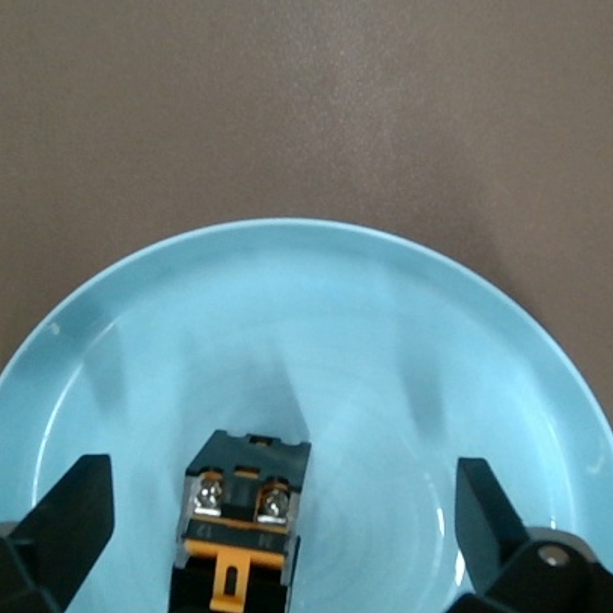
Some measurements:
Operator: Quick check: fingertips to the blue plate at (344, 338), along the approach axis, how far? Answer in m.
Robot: The blue plate at (344, 338): 0.008 m.
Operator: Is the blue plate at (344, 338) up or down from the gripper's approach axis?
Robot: It's up in the gripper's frame.
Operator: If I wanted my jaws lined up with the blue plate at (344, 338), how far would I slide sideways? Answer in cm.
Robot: About 1.7 cm to the right, I think.
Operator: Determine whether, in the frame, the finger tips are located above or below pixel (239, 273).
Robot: The finger tips appear below pixel (239, 273) in the frame.
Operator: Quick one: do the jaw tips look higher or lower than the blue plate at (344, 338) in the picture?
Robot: The jaw tips are lower in the picture.
